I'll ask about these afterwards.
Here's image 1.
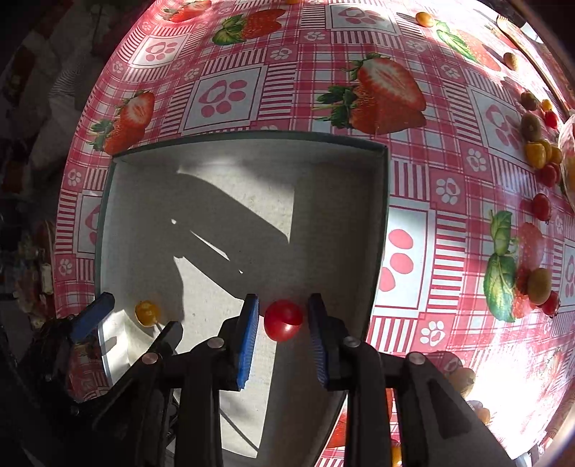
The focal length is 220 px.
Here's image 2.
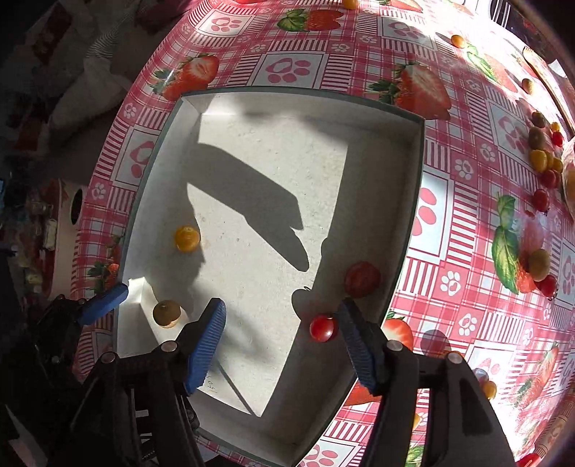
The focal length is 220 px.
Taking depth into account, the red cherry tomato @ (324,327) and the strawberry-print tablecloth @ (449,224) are 12.3cm apart.
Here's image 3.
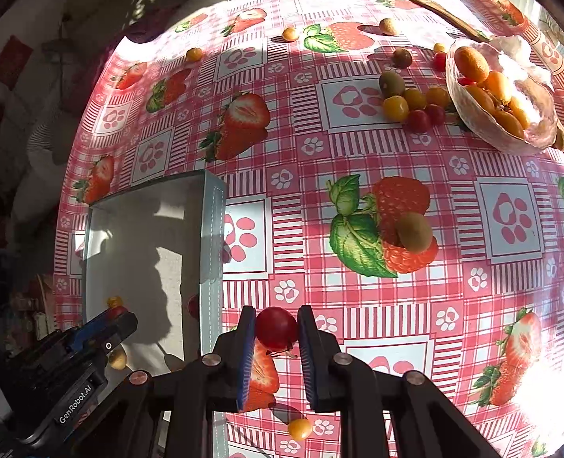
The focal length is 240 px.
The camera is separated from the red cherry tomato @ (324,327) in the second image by 13.3cm.
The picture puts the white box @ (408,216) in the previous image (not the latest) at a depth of 11.8cm.
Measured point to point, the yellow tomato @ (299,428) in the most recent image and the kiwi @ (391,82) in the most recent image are 30.8cm apart.
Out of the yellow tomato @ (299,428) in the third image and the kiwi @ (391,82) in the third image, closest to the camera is the yellow tomato.
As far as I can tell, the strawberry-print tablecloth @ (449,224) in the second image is 13.9cm from the camera.
